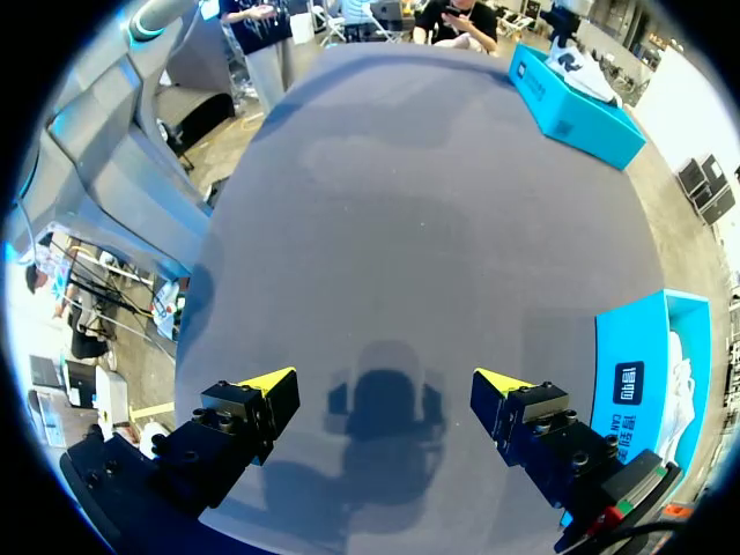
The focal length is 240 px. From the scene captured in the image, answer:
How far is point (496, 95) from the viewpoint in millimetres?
439

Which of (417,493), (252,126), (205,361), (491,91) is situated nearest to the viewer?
(417,493)

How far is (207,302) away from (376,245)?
266mm

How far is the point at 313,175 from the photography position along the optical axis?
0.35 metres

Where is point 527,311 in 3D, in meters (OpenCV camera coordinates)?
(0.185, 0.035, 0.278)

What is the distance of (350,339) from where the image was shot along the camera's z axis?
0.28 meters

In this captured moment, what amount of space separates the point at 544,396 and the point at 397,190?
12.79 inches

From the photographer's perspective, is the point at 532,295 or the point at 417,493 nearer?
the point at 417,493

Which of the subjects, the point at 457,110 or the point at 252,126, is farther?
the point at 252,126

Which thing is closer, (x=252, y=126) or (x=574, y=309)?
(x=574, y=309)

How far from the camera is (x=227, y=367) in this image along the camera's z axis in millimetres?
264

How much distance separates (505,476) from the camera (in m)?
0.21

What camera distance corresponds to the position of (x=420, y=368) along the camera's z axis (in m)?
0.26

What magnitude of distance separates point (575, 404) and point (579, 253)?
0.766 feet

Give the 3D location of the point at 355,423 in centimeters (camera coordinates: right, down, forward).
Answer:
(-3.5, 16.0, 24.5)

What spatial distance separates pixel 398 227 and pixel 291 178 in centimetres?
20.1

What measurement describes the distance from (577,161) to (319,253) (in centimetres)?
57.5

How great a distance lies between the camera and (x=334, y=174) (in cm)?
35.1

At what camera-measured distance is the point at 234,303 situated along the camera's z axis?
0.955 feet

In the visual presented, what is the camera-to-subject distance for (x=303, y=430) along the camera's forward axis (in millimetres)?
242

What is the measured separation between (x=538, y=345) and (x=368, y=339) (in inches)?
8.60

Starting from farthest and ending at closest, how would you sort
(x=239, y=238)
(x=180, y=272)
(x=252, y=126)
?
1. (x=252, y=126)
2. (x=180, y=272)
3. (x=239, y=238)

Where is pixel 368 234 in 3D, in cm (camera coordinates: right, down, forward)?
(-2.3, -6.6, 31.6)
